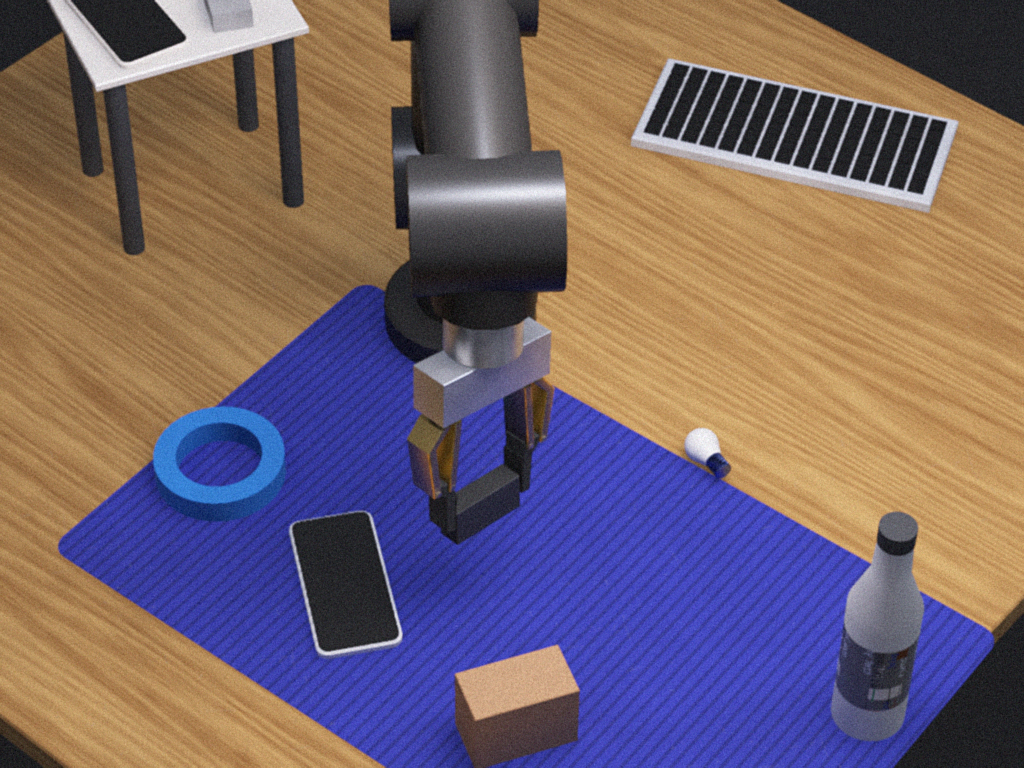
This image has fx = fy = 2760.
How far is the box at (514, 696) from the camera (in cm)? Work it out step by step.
Physical span: about 7.9 cm
Opposite edges: (504, 660), (530, 753)
Span in the image = sqrt((530 - 504)^2 + (753 - 660)^2) = 97 px
Depth = focal length * physical span / span in the image = 2760 * 7.9 / 97 = 224.8 cm
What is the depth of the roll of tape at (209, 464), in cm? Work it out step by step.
Physical span: about 11.4 cm
Opposite edges: (154, 470), (284, 457)
Span in the image = sqrt((284 - 154)^2 + (470 - 457)^2) = 131 px
Depth = focal length * physical span / span in the image = 2760 * 11.4 / 131 = 240.2 cm
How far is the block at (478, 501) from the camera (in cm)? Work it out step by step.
Physical span: about 3.9 cm
Opposite edges: (468, 485), (492, 523)
Span in the image = sqrt((492 - 468)^2 + (523 - 485)^2) = 45 px
Depth = focal length * physical span / span in the image = 2760 * 3.9 / 45 = 239.2 cm
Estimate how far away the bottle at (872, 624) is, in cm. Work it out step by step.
Physical span: about 5.9 cm
Opposite edges: (844, 620), (919, 632)
Span in the image = sqrt((919 - 844)^2 + (632 - 620)^2) = 76 px
Depth = focal length * physical span / span in the image = 2760 * 5.9 / 76 = 214.3 cm
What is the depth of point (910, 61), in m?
4.070
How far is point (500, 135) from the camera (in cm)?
208.2
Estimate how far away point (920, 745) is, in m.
3.208
